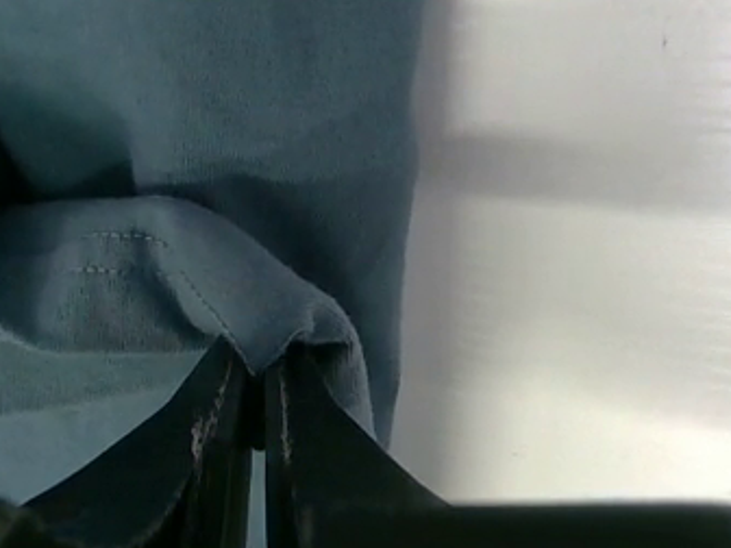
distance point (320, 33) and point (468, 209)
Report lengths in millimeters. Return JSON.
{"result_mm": 50}

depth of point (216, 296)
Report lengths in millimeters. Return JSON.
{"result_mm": 142}

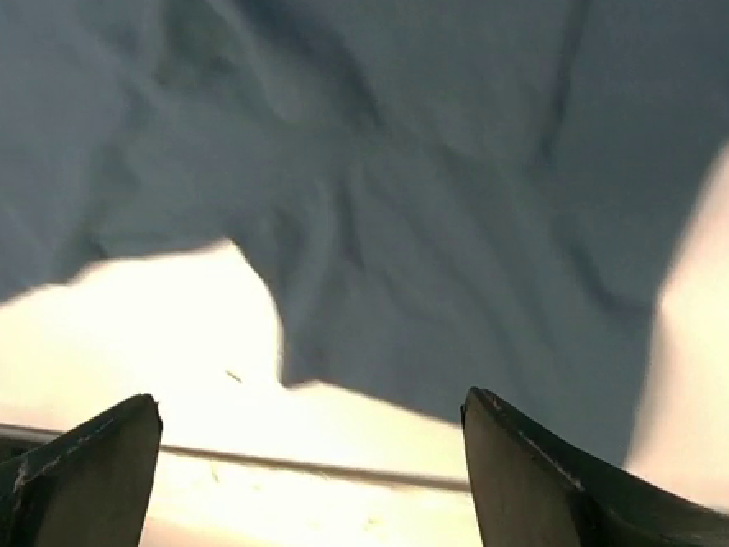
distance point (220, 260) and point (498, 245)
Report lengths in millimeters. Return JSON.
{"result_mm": 156}

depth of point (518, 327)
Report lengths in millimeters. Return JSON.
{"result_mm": 299}

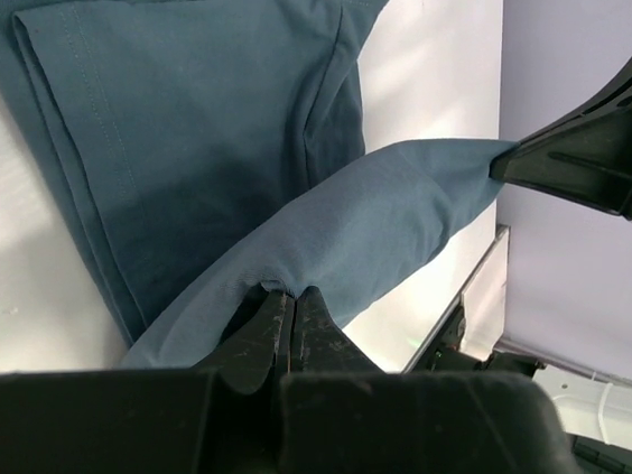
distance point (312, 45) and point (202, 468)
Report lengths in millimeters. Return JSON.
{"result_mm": 282}

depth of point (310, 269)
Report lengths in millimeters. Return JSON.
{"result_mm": 139}

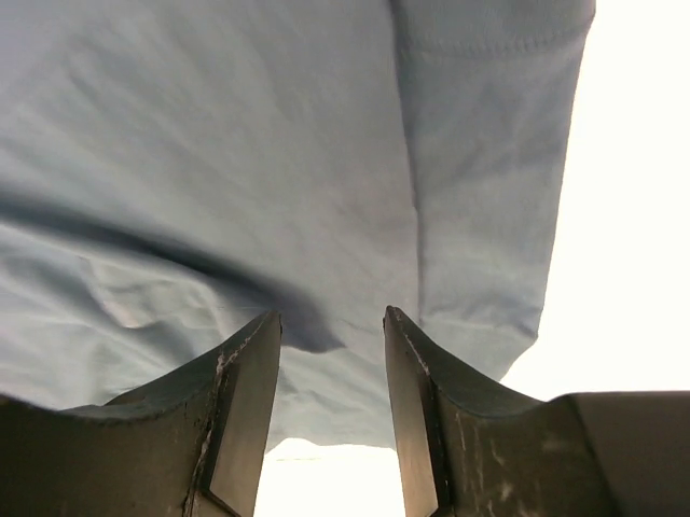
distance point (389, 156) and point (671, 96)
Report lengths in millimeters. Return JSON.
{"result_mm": 93}

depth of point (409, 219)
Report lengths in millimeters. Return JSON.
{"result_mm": 180}

